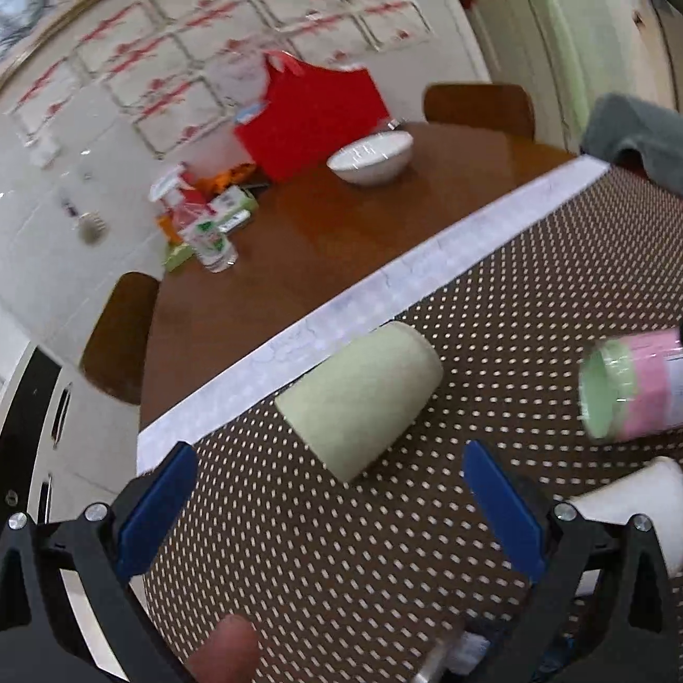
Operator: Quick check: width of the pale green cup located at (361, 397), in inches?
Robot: 3 inches
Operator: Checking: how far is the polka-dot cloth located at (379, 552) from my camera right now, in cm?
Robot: 19 centimeters
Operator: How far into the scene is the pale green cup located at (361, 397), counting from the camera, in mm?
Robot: 197 millimeters
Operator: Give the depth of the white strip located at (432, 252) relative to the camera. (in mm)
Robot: 343 millimeters
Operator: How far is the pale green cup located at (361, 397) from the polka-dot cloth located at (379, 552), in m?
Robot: 0.11 meters
